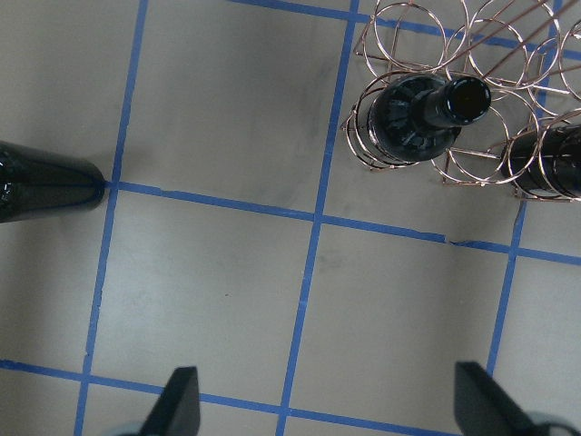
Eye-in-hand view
Which way is the bottle seen at x=418, y=115, left or right of the gripper jaws?
[A] right
[B] left
[A]
Range to the bottle seen at x=418, y=115?
[A] 75 mm
[B] 151 mm
[C] 305 mm
[D] 615 mm
[C]
Report the bottle seen at x=418, y=115's offset above or below the gripper's aim line in the gripper frame.
[A] 119 mm down
[B] 119 mm up
[B]
